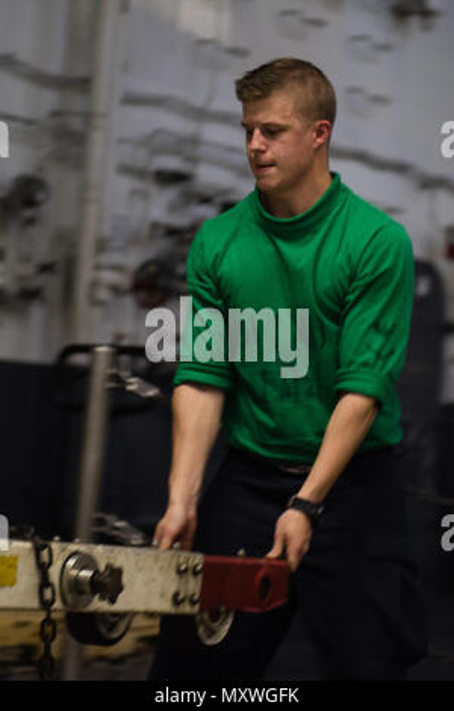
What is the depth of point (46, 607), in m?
4.961
